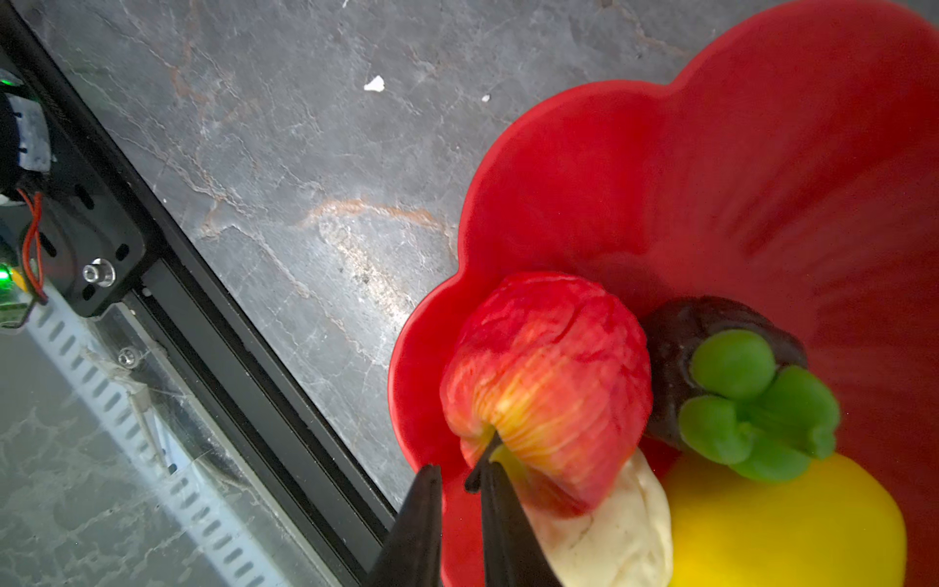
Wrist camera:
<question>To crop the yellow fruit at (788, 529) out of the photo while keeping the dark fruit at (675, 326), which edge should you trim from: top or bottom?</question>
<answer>bottom</answer>
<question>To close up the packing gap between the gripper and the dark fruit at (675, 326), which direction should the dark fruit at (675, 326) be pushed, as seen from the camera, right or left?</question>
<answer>left</answer>
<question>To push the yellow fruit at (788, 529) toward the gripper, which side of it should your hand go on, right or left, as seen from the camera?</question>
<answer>right</answer>
